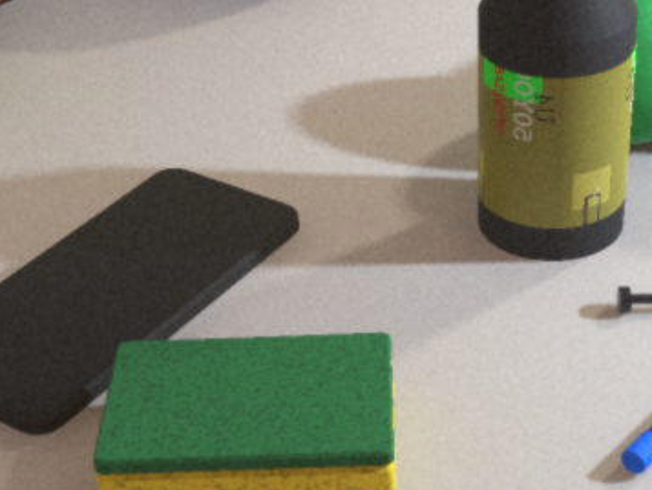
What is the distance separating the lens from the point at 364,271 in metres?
0.548

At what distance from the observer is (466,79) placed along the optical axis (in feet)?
2.191

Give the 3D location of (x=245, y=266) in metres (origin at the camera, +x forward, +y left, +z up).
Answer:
(0.546, 0.030, -0.008)

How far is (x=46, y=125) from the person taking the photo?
2.151ft

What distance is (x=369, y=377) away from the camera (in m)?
0.455

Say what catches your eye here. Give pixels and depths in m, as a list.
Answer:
- bottle (554, 85): 0.503 m
- bolt (630, 298): 0.511 m

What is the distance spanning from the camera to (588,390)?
1.588 feet

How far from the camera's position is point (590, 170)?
1.723 feet

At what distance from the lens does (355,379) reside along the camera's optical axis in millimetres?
454

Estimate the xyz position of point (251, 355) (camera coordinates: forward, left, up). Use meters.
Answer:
(0.467, 0.024, -0.036)

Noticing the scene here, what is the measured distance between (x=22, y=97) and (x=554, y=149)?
27.7 centimetres

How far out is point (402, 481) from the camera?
17.86 inches
